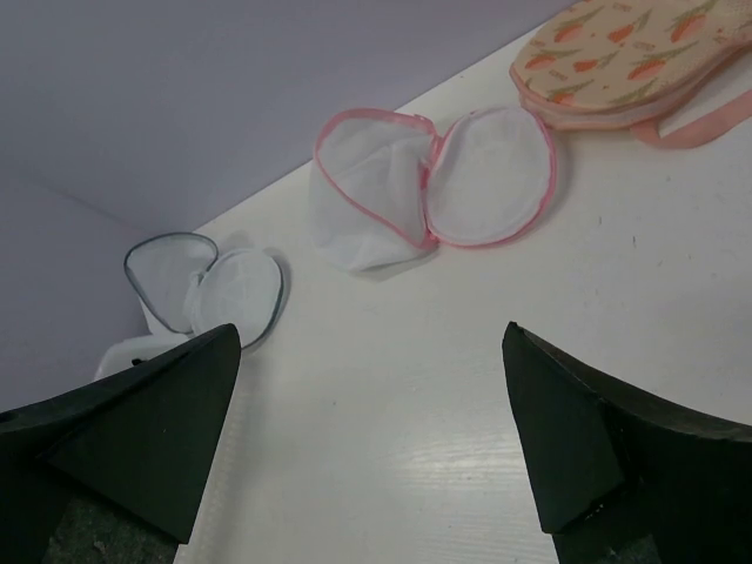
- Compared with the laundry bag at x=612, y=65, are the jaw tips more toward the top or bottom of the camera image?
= bottom
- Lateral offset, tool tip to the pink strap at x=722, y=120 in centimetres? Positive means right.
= 27.5
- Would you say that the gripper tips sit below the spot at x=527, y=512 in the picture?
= no
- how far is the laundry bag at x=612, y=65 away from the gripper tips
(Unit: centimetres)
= 41.6
